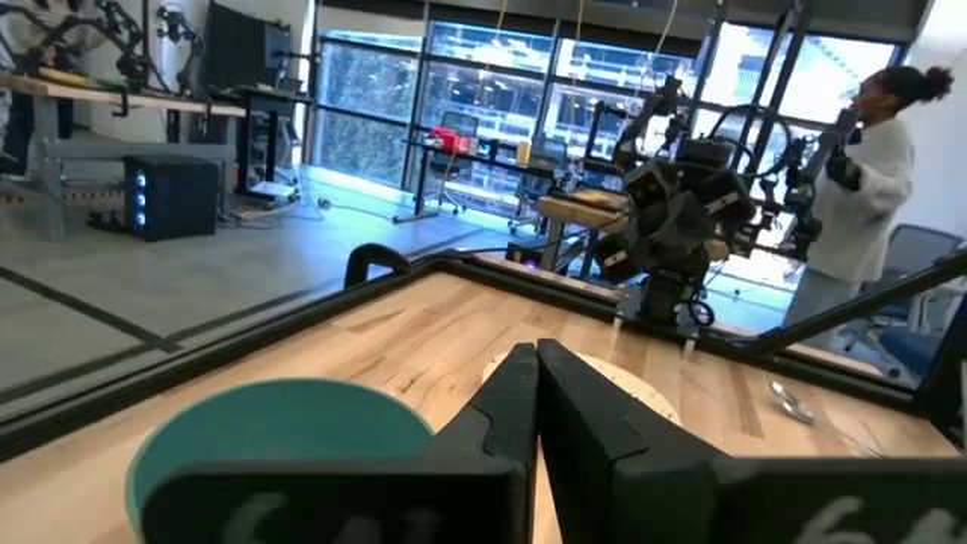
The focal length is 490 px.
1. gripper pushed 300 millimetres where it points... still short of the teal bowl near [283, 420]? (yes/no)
no
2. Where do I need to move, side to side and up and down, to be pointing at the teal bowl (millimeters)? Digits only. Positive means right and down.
[-140, 135]
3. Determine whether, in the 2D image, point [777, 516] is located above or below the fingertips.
below
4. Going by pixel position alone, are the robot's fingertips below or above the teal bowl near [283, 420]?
above
